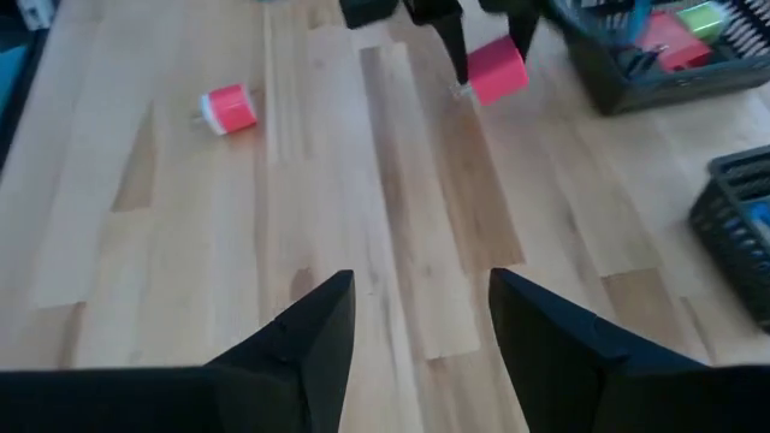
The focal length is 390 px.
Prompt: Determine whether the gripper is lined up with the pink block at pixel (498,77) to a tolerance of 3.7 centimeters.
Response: Nope.

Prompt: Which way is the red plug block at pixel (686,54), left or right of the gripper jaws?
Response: Right.

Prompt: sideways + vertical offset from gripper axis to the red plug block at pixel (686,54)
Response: 21.5 centimeters to the right, then 7.0 centimeters up.

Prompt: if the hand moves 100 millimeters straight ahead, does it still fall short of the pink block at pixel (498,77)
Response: Yep.

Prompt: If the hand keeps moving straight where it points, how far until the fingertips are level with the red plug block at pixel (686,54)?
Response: 22.8 centimeters.

